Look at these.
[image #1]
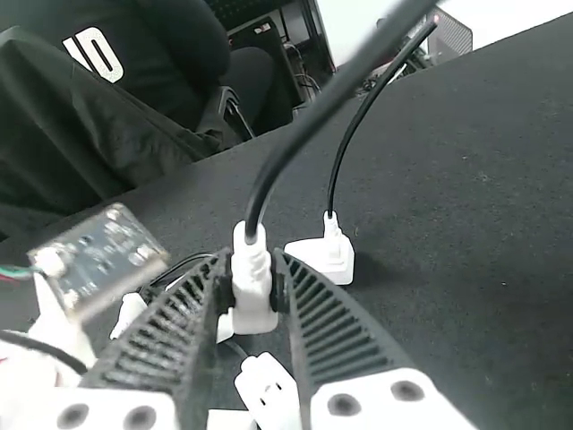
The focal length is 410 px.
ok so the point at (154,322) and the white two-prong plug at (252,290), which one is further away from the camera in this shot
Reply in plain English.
I think the white two-prong plug at (252,290).
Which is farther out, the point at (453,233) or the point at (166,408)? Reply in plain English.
I'd go with the point at (453,233).
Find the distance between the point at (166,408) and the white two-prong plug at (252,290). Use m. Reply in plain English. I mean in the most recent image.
About 0.054 metres.
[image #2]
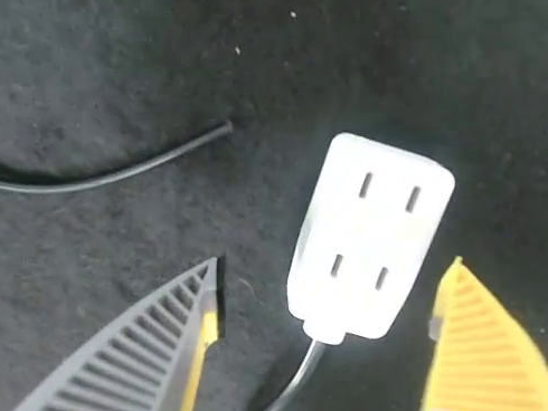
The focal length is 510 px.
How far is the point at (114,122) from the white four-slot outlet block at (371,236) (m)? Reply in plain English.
0.078 metres
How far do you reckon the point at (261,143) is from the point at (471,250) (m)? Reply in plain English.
They're about 0.067 metres apart.
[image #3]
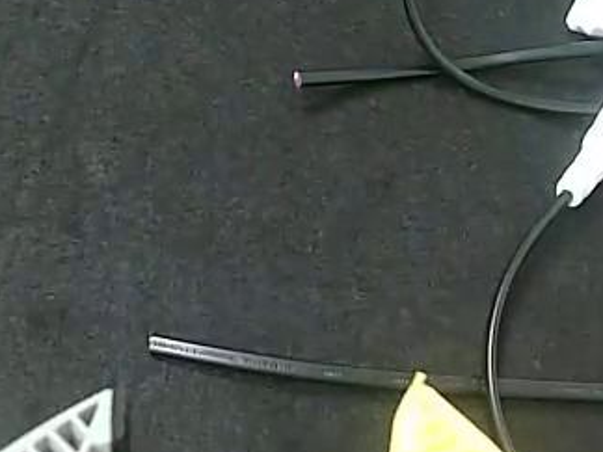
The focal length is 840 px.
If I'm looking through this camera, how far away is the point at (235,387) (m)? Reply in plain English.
0.216 metres, roughly.
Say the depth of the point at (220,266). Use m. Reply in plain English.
Its depth is about 0.233 metres.
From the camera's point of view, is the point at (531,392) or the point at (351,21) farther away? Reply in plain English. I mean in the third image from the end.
The point at (351,21).
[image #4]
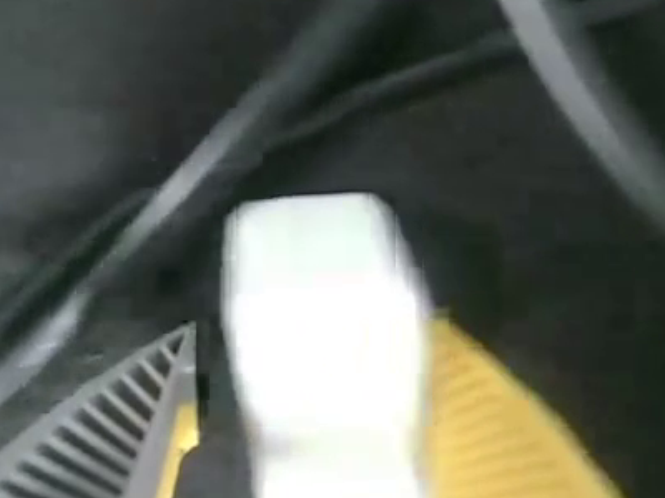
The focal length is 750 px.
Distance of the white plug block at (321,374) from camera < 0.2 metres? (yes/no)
Yes.
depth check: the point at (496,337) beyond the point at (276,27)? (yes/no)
Yes.
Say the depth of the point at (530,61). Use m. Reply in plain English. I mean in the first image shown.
0.344 metres.
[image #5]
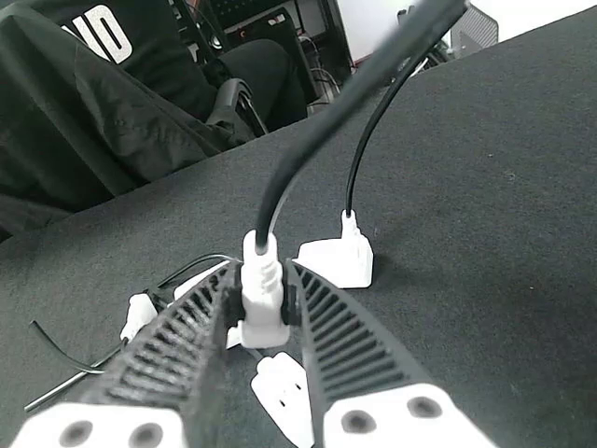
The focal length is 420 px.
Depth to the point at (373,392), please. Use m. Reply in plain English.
It's roughly 0.087 metres from the lens.
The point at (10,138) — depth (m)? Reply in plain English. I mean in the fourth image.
Looks like 0.101 metres.
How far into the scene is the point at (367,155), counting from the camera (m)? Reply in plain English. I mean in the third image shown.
0.260 metres.
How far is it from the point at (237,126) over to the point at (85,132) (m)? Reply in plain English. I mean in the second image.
Roughly 0.044 metres in a straight line.
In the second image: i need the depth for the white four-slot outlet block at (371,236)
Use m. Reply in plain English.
It's roughly 0.134 metres from the lens.
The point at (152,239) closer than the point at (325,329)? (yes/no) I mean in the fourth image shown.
No.
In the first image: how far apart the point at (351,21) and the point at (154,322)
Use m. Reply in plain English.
The distance is about 1.536 metres.
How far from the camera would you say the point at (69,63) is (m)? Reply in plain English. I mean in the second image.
Close to 0.138 metres.
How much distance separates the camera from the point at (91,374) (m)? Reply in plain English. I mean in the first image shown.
Looks like 0.084 metres.
